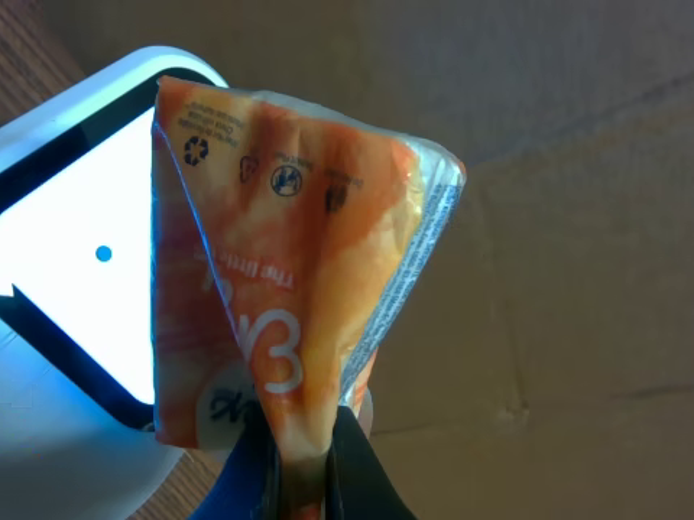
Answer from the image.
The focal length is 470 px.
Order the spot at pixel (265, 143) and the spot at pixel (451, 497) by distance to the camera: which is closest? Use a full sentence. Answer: When the spot at pixel (265, 143) and the spot at pixel (451, 497) are compared by distance to the camera, the closer is the spot at pixel (265, 143).
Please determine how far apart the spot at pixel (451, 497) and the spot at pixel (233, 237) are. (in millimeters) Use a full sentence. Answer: The actual distance between the spot at pixel (451, 497) and the spot at pixel (233, 237) is close to 325 mm.
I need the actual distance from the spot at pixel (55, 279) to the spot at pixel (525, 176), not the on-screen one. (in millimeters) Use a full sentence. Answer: The spot at pixel (55, 279) and the spot at pixel (525, 176) are 186 mm apart.
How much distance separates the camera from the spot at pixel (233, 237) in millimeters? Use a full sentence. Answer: In this image, the depth of the spot at pixel (233, 237) is roughly 74 mm.
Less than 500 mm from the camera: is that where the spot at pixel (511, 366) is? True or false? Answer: True.
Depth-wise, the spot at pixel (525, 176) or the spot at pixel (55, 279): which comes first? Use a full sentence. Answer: Comparing the spot at pixel (525, 176) and the spot at pixel (55, 279), the smaller distance from the camera belongs to the spot at pixel (55, 279).
